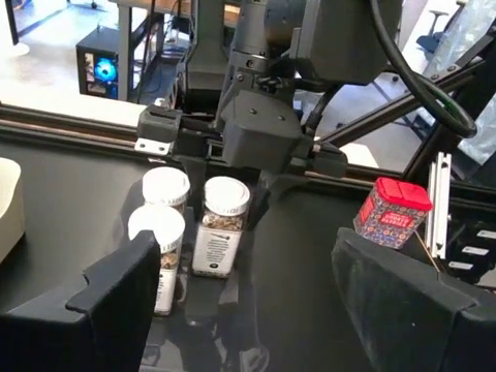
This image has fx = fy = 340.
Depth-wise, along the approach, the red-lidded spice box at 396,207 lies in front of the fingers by 293 mm.
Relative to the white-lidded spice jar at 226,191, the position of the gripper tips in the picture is lower.
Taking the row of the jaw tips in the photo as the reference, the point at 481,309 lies below it.
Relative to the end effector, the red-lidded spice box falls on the right.
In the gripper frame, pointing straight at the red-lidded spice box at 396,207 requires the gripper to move down.
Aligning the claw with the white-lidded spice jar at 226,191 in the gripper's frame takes 1 mm to the right and 57 mm down.
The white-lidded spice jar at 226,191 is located 214 mm from the end effector's fingertips.
